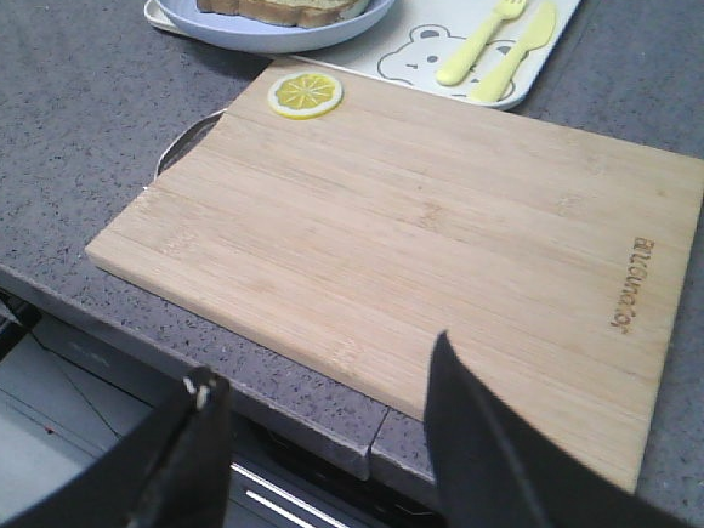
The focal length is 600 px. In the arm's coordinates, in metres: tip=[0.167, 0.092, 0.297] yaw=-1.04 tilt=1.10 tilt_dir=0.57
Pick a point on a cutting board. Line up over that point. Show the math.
Cutting board: at (413, 220)
Spot straight below the gripper: below the picture
Error right in the picture ≈ 0.044 m
Error up in the picture ≈ 0.209 m
Picture right, in the arm's axes = (cos(yaw), sin(yaw)) = (cos(-1.04), sin(-1.04)) = (0.506, -0.862)
Picture up, in the arm's axes = (-sin(yaw), cos(yaw)) = (0.862, 0.506)
Move = error right × picture right + error up × picture up = 0.044 × (0.506, -0.862) + 0.209 × (0.862, 0.506) = (0.202, 0.068) m
Target = tip + move = (0.167, 0.092) + (0.202, 0.068) = (0.369, 0.160) m
Length of the move = √(0.202² + 0.068²) = 0.213 m
Lined up before the move (within 0.02 m)? 0.213 ≥ 0.02, so no
